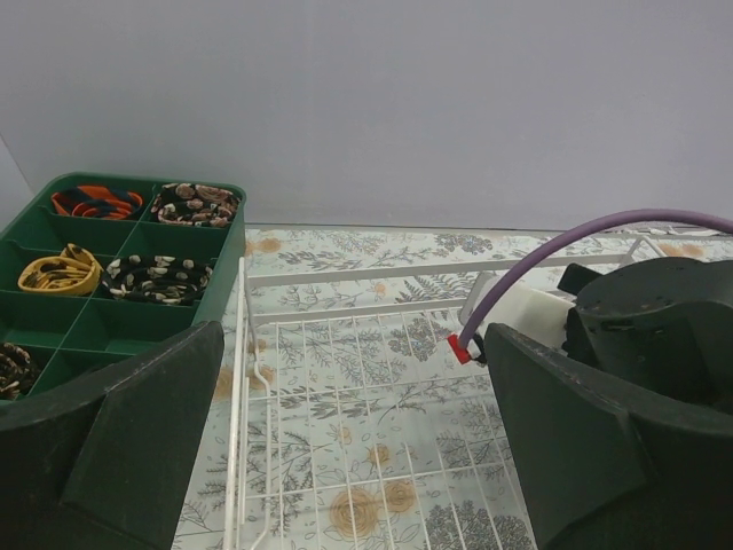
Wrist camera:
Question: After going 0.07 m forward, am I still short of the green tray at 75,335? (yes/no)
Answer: yes

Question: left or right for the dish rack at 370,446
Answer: That's right.

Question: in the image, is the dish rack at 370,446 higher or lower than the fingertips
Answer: In the image, the dish rack at 370,446 appears lower than the fingertips.

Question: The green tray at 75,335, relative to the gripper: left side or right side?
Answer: It's left for the green tray at 75,335.

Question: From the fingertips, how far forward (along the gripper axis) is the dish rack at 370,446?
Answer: About 0.066 m along the axis.

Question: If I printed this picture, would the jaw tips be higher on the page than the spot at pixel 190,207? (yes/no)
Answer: No.

